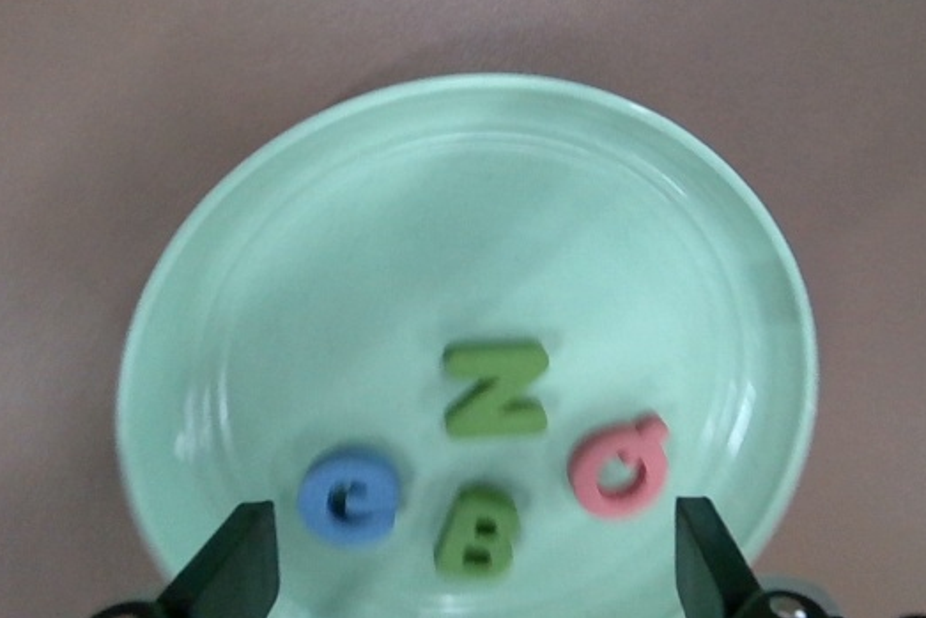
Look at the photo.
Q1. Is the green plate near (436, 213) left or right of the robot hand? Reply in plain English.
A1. Horizontally, the green plate is offset from the gripper to the left.

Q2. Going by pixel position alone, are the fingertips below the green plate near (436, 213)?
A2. Yes.

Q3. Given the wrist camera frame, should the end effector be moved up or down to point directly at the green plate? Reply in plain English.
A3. To be aimed dead at the green plate, I should move in my camera view up.

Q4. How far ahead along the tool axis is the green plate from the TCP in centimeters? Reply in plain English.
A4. The gripper's remaining advance to be level with the green plate is 4.4 centimeters.

